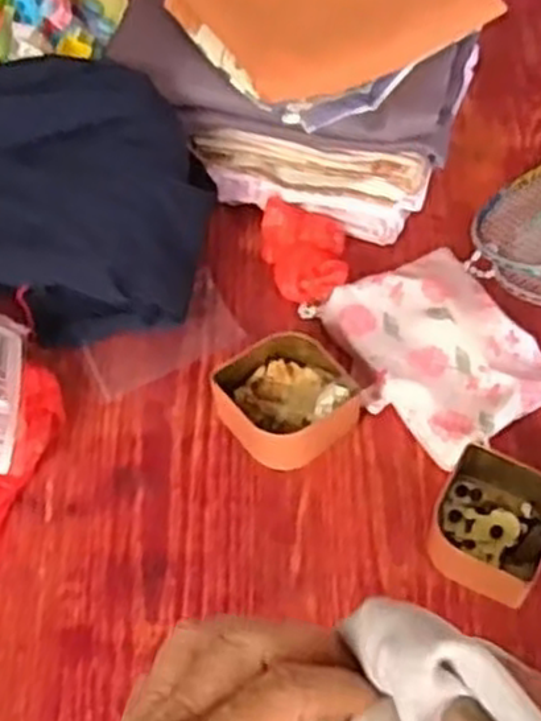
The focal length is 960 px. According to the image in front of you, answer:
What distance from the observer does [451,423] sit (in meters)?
0.838

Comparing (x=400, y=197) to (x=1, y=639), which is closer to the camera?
(x=1, y=639)

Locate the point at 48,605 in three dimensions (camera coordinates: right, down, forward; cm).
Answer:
(-18.3, 20.3, 79.5)

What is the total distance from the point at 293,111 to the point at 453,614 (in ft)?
1.541

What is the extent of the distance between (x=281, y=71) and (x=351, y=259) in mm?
191

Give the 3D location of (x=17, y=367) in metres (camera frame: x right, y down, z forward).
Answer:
(-0.216, 0.008, 0.848)

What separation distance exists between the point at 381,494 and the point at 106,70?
0.446m

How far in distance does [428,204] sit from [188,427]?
35.3 centimetres

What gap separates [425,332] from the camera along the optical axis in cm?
88.0

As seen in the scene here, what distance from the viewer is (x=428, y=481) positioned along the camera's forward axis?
834 millimetres

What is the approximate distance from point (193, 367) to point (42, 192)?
0.663 feet

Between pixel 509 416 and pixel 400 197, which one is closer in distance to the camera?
pixel 509 416

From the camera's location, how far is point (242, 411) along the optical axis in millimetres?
846

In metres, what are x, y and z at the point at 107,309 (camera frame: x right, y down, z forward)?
(-0.151, -0.046, 0.919)

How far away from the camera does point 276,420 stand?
84.3 centimetres

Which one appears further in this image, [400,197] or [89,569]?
[400,197]

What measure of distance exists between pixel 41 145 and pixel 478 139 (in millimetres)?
463

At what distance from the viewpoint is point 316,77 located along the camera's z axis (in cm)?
88.8

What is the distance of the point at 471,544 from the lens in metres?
0.793

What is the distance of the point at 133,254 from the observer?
874 millimetres

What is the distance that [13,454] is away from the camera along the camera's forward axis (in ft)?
2.675
